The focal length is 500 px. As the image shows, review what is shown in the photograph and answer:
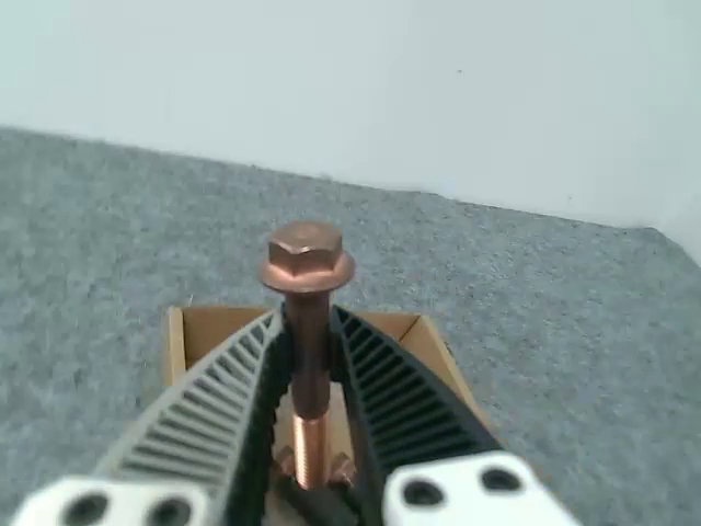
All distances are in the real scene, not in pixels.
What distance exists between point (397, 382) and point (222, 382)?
0.034 metres

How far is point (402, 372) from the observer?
9.7cm

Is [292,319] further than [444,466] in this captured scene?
Yes

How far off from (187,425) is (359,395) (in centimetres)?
3.1

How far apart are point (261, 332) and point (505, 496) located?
0.203 ft

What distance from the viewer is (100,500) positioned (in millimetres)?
69

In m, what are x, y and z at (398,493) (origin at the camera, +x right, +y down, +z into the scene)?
(0.008, 0.032, 0.069)

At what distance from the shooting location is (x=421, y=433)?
0.282 feet

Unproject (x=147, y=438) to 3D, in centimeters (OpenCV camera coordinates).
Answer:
(-3.2, 3.0, 8.3)

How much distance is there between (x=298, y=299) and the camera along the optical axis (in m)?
0.111

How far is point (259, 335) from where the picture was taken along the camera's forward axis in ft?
0.371

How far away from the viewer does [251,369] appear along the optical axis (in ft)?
0.337

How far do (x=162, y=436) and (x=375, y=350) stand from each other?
0.143 feet

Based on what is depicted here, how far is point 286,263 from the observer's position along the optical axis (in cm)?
10.7

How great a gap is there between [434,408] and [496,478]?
1.8cm

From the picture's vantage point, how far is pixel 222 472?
0.080 metres

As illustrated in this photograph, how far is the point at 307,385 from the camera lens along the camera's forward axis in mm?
127

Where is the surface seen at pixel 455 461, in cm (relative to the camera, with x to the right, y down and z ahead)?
(1.7, 3.0, 7.3)

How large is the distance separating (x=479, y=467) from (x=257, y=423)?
41 millimetres
